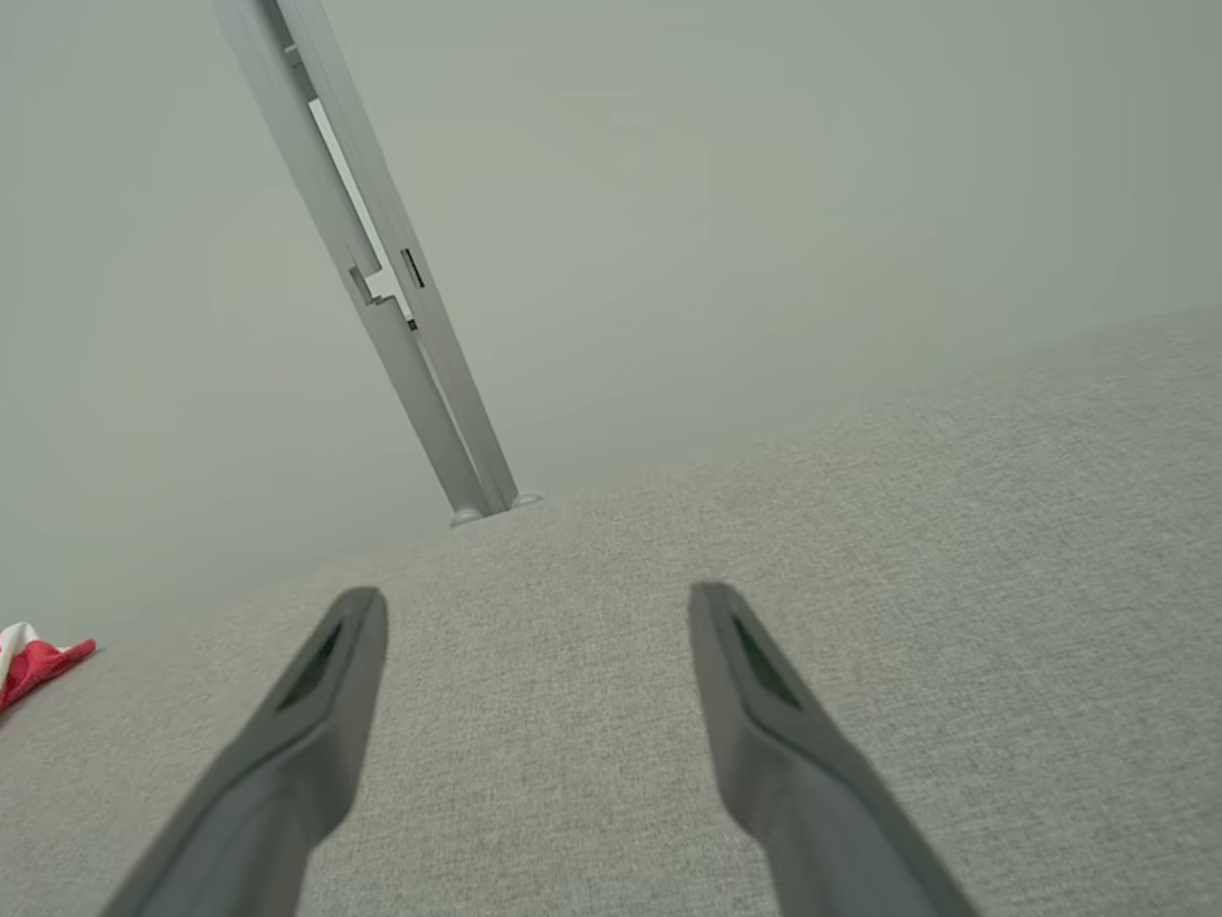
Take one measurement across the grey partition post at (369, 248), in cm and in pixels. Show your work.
Physical span: about 8.0 cm
Opposite edges: (334, 265), (412, 229)
Span in pixels = sqrt((412 - 334)^2 + (265 - 229)^2) = 86 px
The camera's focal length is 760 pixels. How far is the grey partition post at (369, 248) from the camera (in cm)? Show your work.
Depth = focal length * physical span / span in pixels = 760 * 8.0 / 86 = 70.7 cm
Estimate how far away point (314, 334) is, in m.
0.735
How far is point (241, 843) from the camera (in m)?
0.070
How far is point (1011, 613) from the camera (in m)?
0.261
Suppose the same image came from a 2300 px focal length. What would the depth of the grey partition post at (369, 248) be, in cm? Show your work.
Depth = focal length * physical span / span in pixels = 2300 * 8.0 / 86 = 214.0 cm
